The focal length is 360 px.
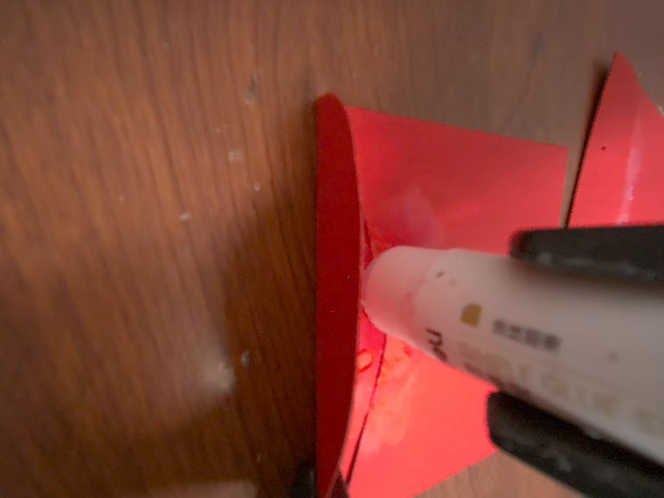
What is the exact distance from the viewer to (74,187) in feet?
0.206

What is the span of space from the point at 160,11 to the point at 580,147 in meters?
0.164

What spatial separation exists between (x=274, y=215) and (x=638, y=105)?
0.191m

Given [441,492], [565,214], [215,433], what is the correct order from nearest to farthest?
[215,433], [441,492], [565,214]

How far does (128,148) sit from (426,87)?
0.081 metres

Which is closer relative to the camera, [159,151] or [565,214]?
[159,151]

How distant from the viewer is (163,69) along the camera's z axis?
0.070m

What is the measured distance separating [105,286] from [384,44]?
0.282 feet

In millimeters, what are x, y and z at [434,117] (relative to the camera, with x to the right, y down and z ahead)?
(30, -36, 111)

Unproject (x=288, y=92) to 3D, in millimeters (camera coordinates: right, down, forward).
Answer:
(-10, -33, 84)

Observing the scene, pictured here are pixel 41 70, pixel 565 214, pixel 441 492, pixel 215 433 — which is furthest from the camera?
pixel 565 214

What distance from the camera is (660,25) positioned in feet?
0.623

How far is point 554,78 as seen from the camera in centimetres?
14.4

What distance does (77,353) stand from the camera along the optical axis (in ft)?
0.211

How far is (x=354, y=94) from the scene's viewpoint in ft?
0.308

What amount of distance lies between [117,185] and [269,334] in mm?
44

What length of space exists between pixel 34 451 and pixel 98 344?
0.020 metres

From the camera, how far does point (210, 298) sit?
7.7cm

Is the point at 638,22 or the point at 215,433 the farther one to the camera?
the point at 638,22

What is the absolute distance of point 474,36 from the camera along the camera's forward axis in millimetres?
118

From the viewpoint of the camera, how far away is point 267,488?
0.290ft

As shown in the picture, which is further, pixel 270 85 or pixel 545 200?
pixel 545 200

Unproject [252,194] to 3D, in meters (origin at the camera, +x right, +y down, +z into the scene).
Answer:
(-0.018, -0.011, 0.081)
